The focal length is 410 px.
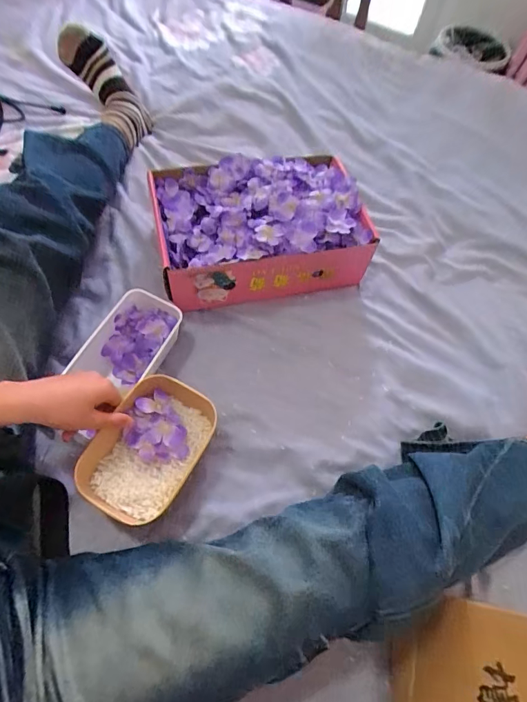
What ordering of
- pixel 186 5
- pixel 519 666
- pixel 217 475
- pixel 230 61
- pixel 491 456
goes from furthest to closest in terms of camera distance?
pixel 186 5
pixel 230 61
pixel 217 475
pixel 491 456
pixel 519 666

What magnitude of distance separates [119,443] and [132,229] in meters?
0.37

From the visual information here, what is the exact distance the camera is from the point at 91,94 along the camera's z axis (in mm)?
810

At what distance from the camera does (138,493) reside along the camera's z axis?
0.50 m

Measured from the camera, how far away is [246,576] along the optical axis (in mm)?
368

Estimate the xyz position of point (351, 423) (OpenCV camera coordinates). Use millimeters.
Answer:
(123, 102, 576)

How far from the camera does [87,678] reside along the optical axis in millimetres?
352

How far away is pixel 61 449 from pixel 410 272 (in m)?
0.61

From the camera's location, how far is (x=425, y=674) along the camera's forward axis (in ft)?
1.26

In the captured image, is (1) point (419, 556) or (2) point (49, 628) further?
(2) point (49, 628)

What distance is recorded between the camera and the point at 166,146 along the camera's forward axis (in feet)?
2.69

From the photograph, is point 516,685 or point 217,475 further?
point 217,475

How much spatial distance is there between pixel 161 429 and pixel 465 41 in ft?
5.35

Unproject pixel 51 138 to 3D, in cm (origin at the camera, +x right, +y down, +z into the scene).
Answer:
(-33.1, -33.1, 64.3)

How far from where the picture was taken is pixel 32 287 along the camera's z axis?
0.50m

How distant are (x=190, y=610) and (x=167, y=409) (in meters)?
0.24

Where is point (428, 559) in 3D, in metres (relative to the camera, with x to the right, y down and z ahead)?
(0.138, 0.175, 0.344)

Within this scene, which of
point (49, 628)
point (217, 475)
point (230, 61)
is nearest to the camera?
point (49, 628)

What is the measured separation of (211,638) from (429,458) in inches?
11.60

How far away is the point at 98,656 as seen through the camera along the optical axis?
1.180ft

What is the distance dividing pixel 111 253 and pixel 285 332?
31.4 cm

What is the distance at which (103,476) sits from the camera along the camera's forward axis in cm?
49.6

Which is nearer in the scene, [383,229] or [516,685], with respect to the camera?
[516,685]
